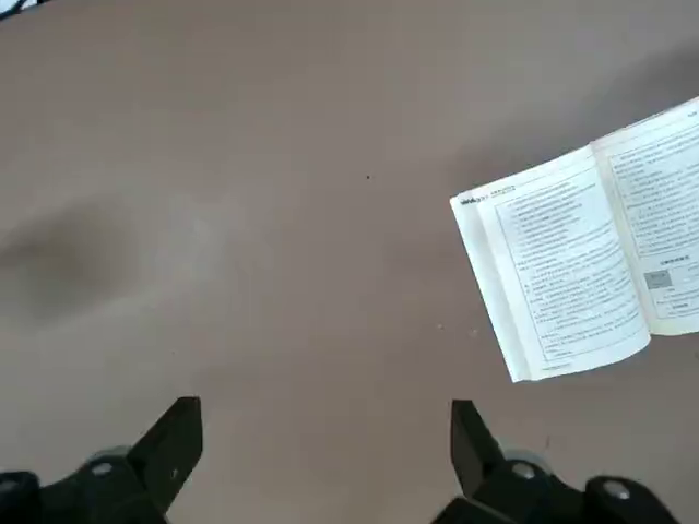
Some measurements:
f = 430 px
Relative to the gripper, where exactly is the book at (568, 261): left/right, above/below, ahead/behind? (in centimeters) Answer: 23.7 cm to the right, 1.9 cm up, 30.8 cm forward
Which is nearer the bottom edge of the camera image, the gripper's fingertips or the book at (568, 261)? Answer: the gripper's fingertips
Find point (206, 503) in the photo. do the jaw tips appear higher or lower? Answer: higher
